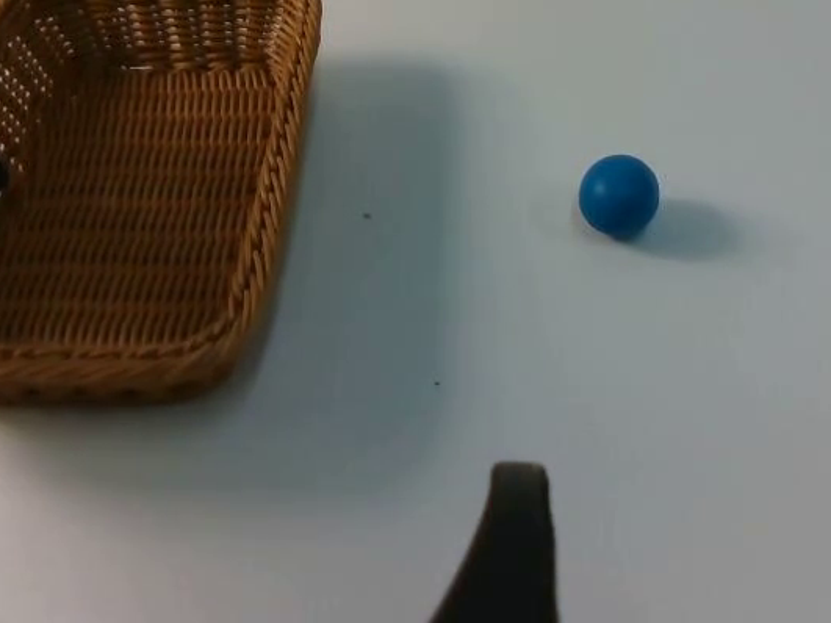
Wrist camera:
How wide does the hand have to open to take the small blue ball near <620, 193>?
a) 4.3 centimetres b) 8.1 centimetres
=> a)
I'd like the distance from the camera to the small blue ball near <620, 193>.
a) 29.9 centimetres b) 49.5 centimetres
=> b)
